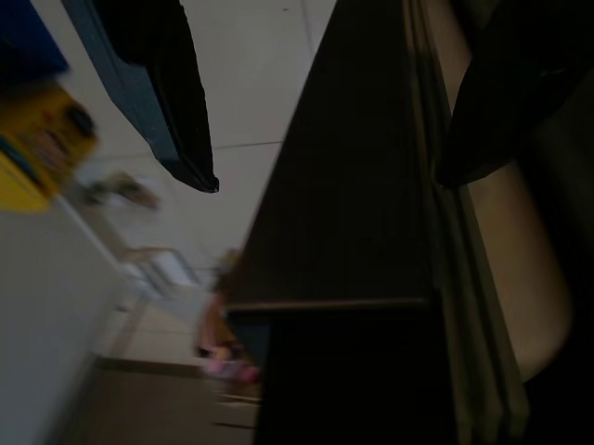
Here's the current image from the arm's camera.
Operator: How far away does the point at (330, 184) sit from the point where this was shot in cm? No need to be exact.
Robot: 9 centimetres
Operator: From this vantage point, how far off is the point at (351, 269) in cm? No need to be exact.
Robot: 7 centimetres
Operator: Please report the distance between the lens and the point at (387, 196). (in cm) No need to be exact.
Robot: 9 centimetres
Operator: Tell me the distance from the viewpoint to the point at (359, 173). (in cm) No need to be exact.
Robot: 9 centimetres
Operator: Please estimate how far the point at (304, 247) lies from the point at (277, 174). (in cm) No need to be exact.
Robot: 3 centimetres
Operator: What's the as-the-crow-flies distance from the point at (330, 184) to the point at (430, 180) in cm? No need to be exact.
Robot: 3 centimetres
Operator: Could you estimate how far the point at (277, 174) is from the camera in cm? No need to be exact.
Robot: 10 centimetres
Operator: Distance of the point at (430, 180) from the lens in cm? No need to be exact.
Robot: 10 centimetres
